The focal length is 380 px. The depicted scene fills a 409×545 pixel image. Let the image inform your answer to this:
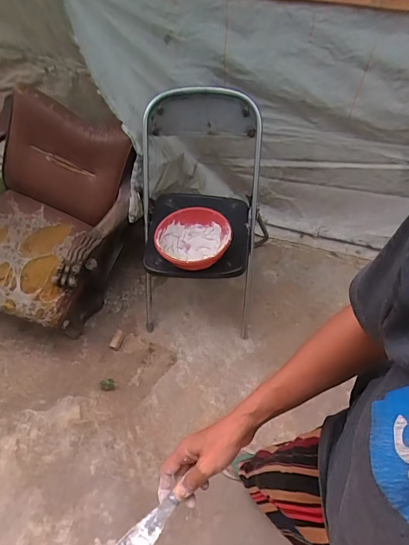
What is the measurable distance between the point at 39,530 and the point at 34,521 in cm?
3.0

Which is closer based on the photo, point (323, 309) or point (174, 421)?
point (174, 421)

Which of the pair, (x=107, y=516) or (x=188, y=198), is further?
(x=188, y=198)

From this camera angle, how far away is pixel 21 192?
4.580 ft

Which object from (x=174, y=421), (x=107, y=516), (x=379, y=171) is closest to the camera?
(x=107, y=516)

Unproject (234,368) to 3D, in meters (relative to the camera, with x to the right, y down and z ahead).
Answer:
(0.107, 0.346, 1.359)

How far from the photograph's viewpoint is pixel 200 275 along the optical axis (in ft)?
4.03

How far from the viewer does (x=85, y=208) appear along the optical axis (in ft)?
4.58

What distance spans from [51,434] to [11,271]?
0.55 meters

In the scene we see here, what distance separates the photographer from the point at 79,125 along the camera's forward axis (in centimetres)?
122.9

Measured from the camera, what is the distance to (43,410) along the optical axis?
126.1cm

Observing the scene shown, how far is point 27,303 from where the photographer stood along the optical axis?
1.22 m

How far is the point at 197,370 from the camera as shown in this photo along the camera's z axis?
4.512 feet

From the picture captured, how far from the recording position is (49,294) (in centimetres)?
123.9

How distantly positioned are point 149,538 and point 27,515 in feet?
2.86

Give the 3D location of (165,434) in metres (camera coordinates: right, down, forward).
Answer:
(-0.128, 0.535, 1.242)

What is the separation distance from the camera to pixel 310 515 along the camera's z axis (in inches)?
20.86

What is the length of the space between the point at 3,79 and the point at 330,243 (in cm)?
154.5

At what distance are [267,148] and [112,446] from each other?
119.9cm

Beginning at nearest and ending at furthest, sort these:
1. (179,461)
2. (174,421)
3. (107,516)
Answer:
(179,461), (107,516), (174,421)

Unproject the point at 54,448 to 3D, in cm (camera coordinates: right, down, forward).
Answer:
(-48.0, 56.3, 120.2)

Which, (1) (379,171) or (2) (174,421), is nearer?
(2) (174,421)

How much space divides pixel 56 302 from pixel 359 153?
3.933 ft
